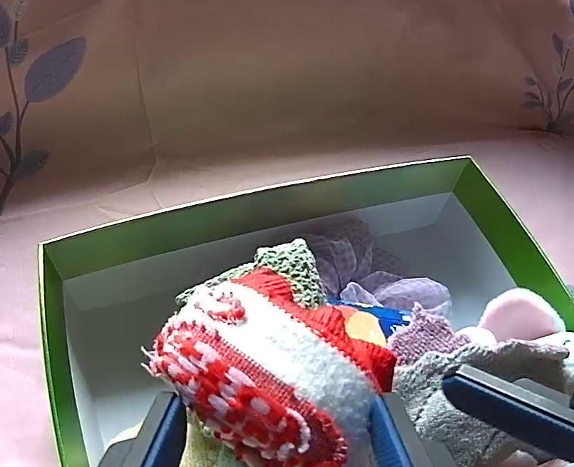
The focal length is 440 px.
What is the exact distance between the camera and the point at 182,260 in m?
0.25

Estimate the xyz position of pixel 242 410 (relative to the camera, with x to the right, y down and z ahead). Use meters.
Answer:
(-0.011, 0.044, 0.103)

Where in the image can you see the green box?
(54, 340)

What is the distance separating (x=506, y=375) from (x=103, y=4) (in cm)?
35.7

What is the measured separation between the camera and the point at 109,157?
35.6 centimetres

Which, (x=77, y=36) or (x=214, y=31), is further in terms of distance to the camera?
(x=214, y=31)

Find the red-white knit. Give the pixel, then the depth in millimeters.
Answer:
(268, 390), 104 millimeters

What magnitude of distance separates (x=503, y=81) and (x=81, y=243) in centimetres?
43.8

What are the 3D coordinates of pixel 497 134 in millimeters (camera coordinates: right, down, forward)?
(228, -114, 433)

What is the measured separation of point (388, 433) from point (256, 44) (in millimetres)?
331

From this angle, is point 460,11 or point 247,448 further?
point 460,11

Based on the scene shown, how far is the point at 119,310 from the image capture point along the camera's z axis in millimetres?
251

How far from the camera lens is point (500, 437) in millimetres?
143

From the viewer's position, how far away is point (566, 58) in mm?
411

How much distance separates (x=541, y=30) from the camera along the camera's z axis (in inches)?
15.55

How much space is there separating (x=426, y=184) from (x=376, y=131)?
0.14 meters

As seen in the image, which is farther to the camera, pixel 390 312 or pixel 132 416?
pixel 132 416

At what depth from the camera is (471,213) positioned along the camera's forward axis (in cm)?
28.4

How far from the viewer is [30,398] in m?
0.21
